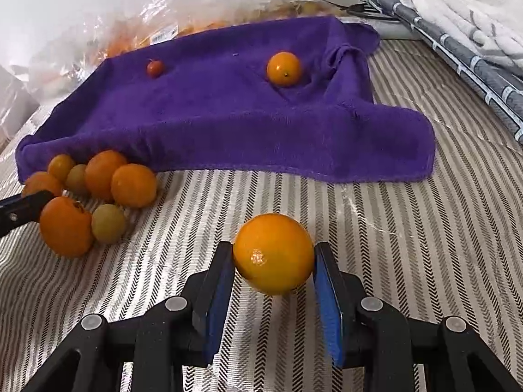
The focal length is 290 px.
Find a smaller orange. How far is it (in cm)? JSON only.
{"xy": [285, 67], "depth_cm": 22.7}
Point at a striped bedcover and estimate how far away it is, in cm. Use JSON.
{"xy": [513, 241], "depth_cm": 11.4}
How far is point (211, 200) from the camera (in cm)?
17.5
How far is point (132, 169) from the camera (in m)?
0.170
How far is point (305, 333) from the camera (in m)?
0.111
